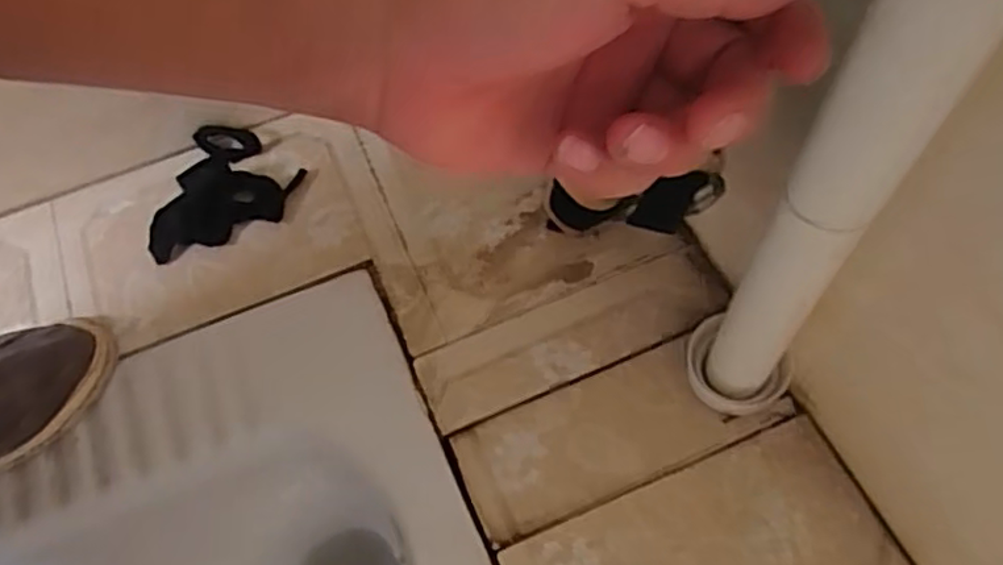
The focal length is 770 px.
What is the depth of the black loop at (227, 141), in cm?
76.0
